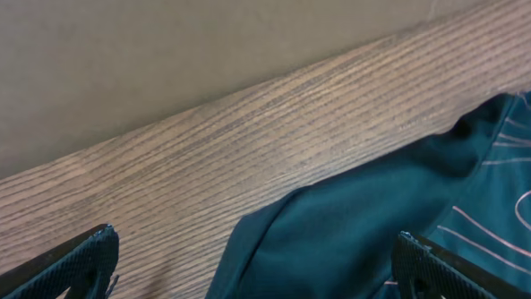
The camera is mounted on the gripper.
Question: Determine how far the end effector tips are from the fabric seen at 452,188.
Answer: 107 mm

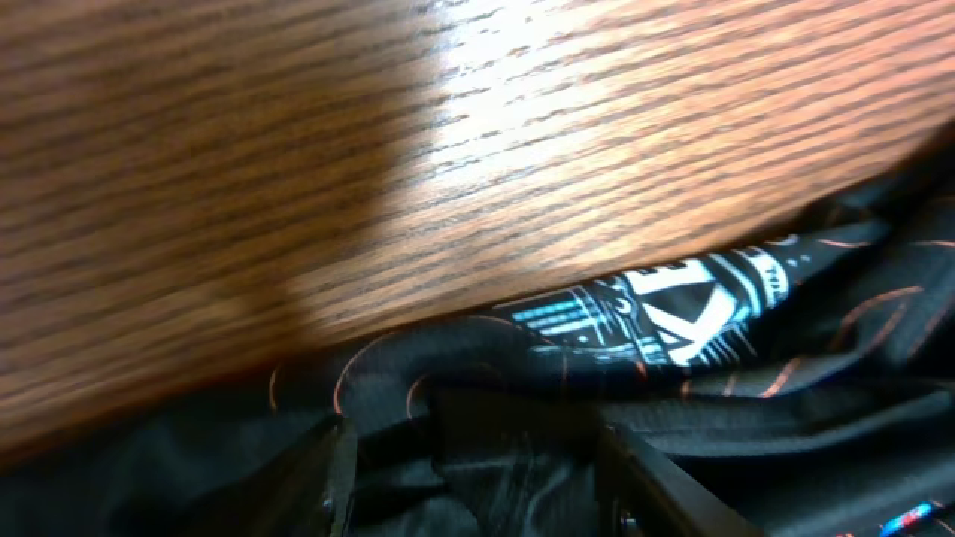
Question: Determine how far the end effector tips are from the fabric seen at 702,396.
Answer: 52 mm

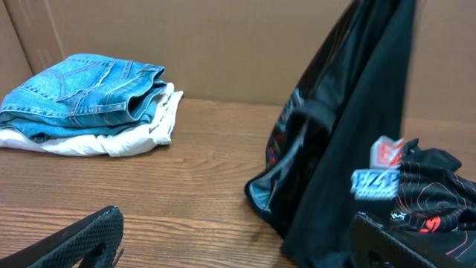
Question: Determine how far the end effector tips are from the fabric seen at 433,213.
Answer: 338 mm

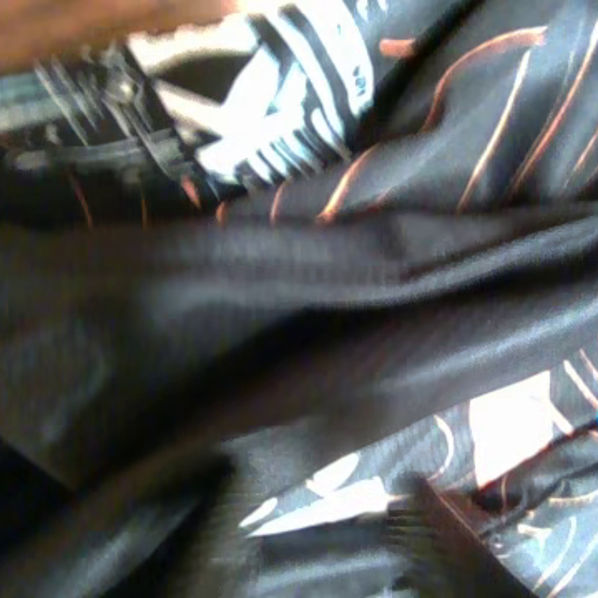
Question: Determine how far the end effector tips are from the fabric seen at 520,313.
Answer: 46 mm

